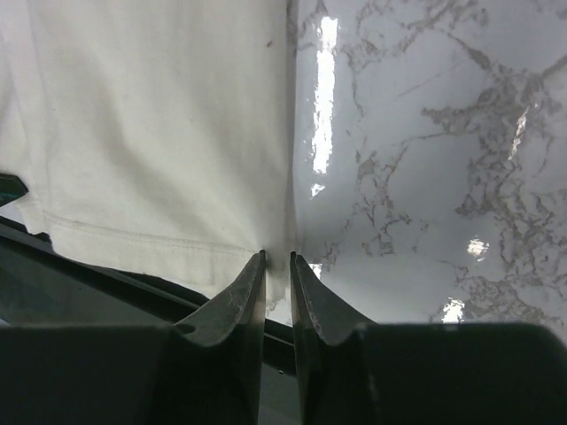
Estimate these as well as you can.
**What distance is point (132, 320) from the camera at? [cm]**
24.6 centimetres

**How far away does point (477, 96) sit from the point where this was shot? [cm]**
9.9 centimetres

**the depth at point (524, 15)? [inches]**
3.4 inches

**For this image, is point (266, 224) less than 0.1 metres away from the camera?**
no

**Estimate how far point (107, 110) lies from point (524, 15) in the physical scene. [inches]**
6.4 inches

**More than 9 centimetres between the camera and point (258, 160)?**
yes

